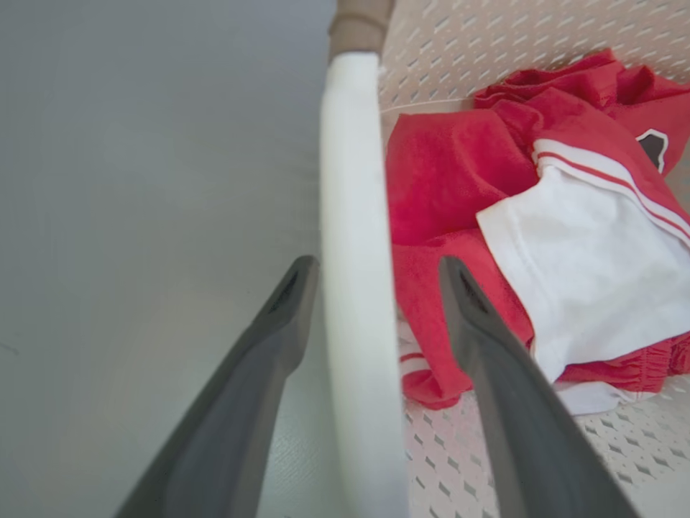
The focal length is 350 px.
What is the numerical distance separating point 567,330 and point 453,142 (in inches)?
4.07

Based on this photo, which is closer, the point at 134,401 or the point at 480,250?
the point at 480,250

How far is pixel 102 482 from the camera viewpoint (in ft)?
0.72

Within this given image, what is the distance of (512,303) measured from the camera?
14.8 cm

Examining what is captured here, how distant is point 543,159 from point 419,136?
5.6cm

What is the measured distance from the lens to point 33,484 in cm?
21.5

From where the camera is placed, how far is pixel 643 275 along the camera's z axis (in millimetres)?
157

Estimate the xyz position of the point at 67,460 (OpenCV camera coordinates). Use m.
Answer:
(-0.170, 0.124, 0.219)

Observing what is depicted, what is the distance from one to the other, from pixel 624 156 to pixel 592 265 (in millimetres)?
54

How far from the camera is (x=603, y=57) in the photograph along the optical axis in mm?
158

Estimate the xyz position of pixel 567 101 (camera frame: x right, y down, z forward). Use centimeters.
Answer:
(10.6, -7.5, 15.7)

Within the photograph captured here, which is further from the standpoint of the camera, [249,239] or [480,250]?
[249,239]

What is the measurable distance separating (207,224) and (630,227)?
23.0 centimetres

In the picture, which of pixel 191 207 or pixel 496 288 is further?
pixel 191 207

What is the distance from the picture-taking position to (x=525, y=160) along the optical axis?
15.2 cm

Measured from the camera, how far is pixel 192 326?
0.736ft

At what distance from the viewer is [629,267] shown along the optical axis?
0.16 m

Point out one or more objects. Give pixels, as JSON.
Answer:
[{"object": "white handles", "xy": [353, 215]}]
